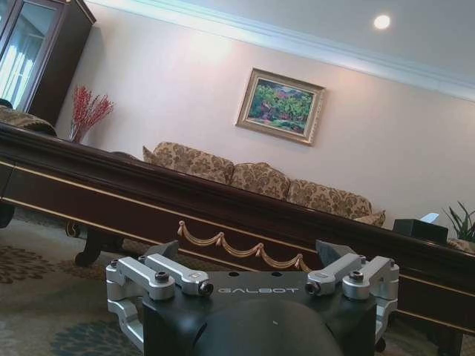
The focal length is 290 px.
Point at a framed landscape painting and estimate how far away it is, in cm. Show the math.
Location: (280, 107)
Endpoints: (245, 96), (318, 116)
Apparent size = sqrt((318 - 245)^2 + (116 - 96)^2) = 76 px
True size ≈ 77.6 cm
Distance from the camera = focal length * true size / apparent size = 290 * 77.6 / 76 = 296.1 cm
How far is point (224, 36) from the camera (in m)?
3.094
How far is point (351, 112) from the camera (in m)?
2.980
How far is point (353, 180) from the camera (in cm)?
288.4
